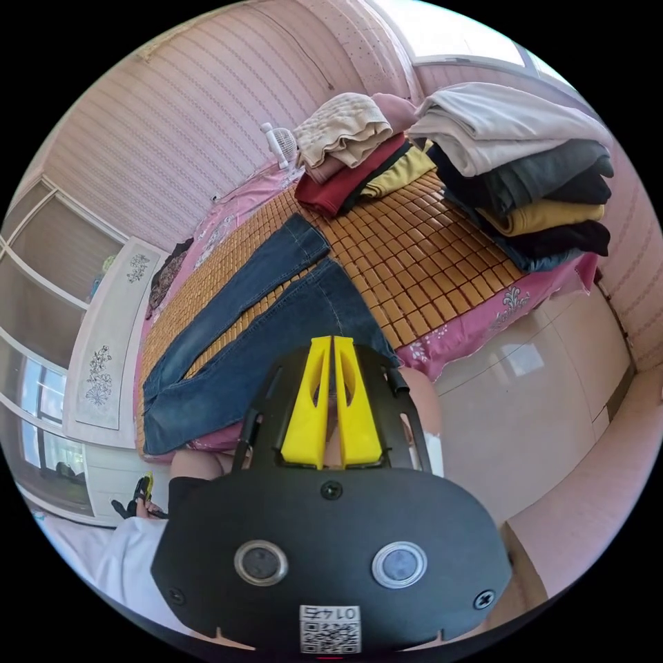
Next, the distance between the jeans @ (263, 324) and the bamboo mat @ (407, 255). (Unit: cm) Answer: 31.3cm.
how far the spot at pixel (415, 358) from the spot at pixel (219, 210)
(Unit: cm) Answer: 167.7cm.
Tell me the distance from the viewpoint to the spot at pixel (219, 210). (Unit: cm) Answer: 115.7cm.
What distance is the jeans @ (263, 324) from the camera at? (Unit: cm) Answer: 39.4cm.
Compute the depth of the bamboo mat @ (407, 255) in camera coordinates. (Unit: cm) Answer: 31.3cm.
